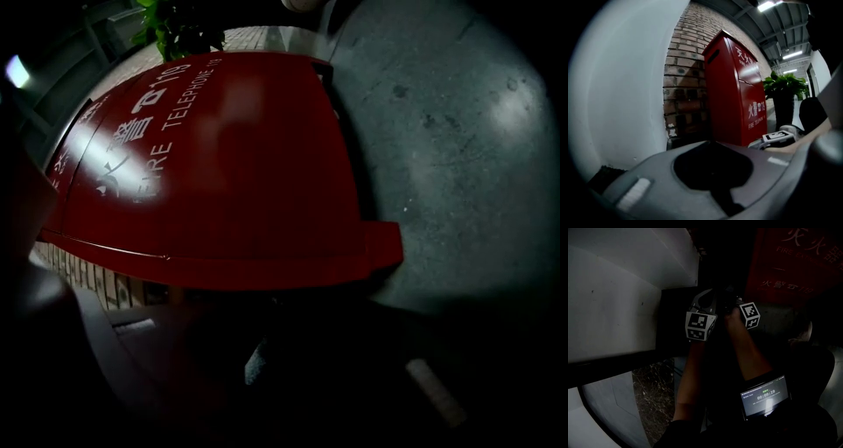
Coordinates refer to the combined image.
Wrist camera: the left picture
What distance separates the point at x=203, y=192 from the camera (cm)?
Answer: 5.3 centimeters
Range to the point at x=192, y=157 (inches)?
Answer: 2.2 inches
